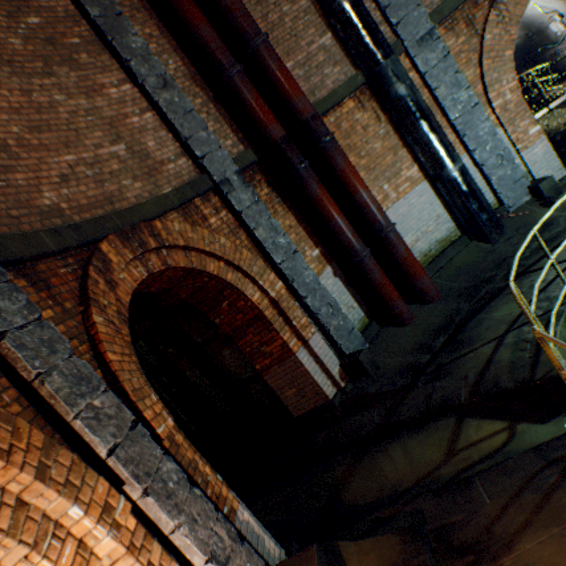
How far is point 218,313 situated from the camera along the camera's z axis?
7.55 metres

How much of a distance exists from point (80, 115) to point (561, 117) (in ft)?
64.7

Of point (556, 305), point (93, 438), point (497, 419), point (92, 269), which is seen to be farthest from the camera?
point (556, 305)

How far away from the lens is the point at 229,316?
7.55m

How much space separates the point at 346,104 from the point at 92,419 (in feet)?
28.7

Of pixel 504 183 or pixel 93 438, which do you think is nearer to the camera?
pixel 93 438

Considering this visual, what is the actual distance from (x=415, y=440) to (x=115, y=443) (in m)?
4.52

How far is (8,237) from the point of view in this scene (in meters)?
3.90

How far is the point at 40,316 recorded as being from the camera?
134 inches

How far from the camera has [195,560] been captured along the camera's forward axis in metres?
3.03

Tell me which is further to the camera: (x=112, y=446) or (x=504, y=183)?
(x=504, y=183)

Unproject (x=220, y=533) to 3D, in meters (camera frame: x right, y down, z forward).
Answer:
(-0.55, 2.22, 3.47)

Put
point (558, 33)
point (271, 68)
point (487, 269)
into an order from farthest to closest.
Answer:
point (558, 33) → point (487, 269) → point (271, 68)

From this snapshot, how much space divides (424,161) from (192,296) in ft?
19.7

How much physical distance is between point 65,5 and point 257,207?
4.42 metres

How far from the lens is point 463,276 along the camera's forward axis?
31.0 feet

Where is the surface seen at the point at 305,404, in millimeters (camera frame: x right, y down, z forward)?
(412, 2331, 7816)

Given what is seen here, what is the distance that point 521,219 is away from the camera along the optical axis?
9.98 m

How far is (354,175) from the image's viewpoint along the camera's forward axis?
8.82 m

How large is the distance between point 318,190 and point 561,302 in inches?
174

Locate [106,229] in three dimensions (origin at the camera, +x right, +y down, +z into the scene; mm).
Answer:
(-2277, -653, 5431)

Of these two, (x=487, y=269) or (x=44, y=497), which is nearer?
(x=44, y=497)

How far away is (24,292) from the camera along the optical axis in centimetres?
343
